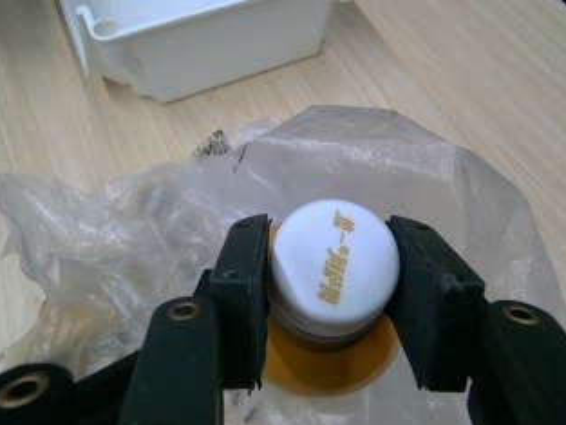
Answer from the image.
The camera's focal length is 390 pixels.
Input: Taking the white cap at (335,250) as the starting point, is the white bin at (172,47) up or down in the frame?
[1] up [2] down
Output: [1]
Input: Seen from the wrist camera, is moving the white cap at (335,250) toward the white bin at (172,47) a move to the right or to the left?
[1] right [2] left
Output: [2]
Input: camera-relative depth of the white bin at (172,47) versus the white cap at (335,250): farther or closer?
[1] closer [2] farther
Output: [2]
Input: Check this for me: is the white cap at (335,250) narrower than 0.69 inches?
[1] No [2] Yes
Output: [1]
